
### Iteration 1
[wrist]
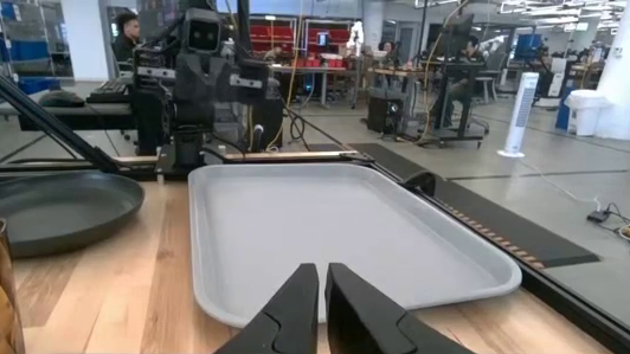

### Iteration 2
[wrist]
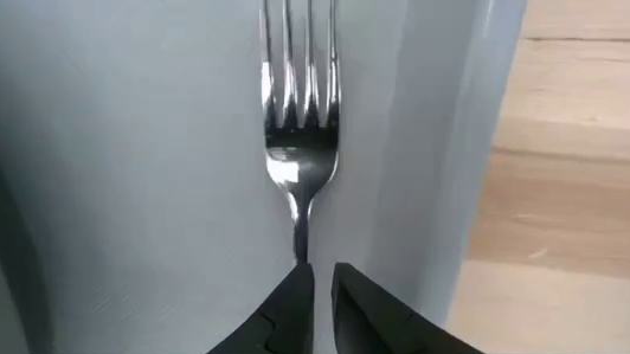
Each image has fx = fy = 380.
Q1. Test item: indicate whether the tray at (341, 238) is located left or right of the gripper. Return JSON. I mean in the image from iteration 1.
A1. {"value": "right"}

